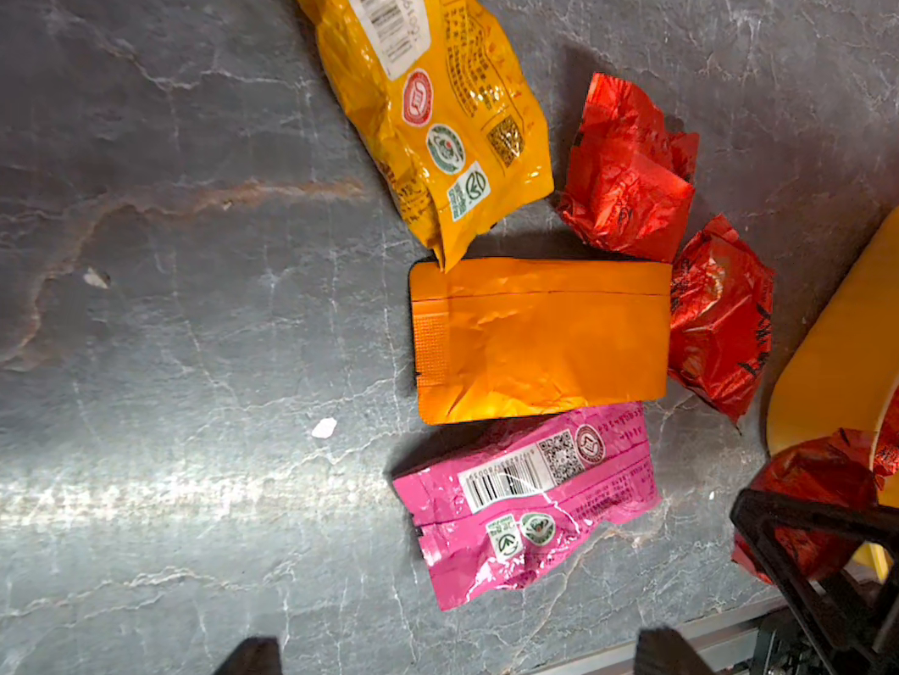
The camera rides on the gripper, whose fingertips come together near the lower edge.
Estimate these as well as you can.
Q: how far are the fingertips from the yellow barcode packet at (424, 70)?
14.2 cm.

How much further along its pointing direction must the tool tip go to reach the level of the pink printed packet at (507, 504)?
10.4 cm.

Checking alignment with the pink printed packet at (507, 504): does the arm go left or right?
Right.

